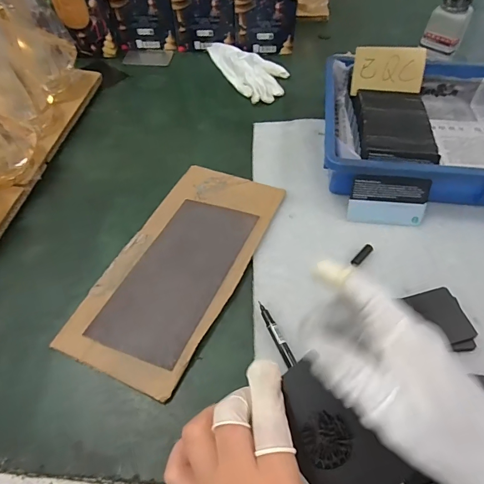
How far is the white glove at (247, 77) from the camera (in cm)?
64.1
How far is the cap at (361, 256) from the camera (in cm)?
40.9
